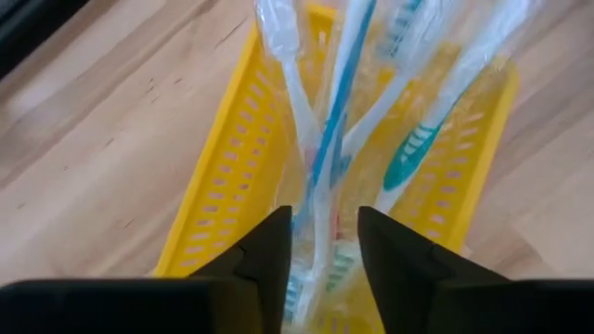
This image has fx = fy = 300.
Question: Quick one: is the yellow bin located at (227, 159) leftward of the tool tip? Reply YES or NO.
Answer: YES

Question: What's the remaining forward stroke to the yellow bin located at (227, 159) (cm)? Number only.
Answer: 3.5

